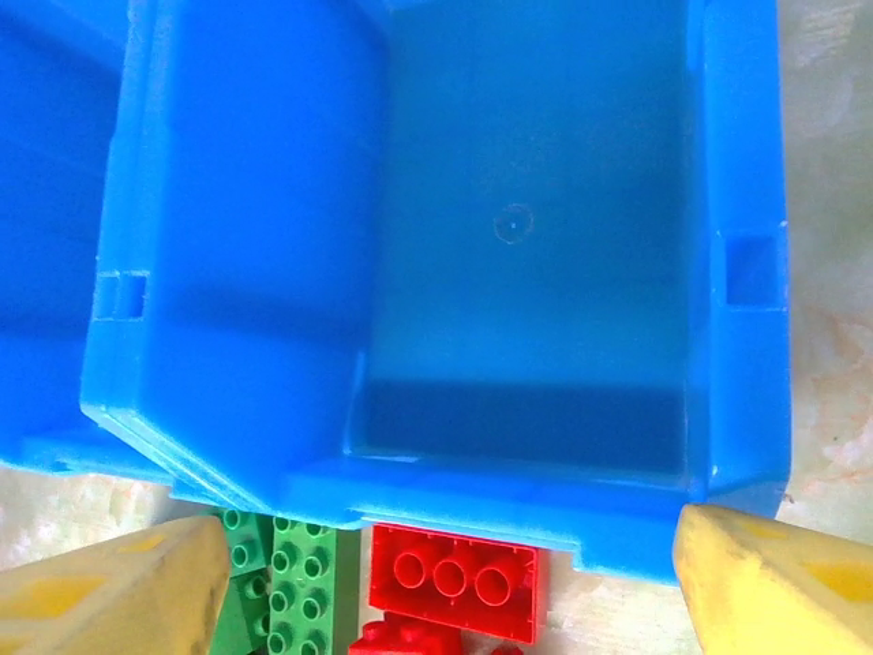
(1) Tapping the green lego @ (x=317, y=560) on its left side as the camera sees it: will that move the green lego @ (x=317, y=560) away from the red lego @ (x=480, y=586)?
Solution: no
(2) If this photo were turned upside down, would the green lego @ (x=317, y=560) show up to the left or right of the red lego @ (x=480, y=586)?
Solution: right
